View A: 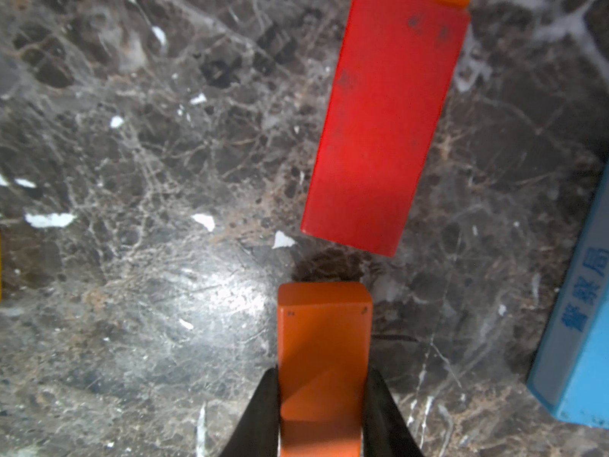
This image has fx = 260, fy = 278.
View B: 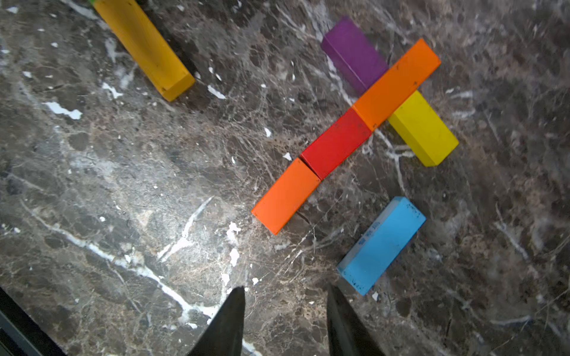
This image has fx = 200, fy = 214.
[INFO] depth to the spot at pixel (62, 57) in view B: 17.8 centimeters
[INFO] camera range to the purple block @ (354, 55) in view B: 17.8 centimeters
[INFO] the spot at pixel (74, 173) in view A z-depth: 9.5 centimeters
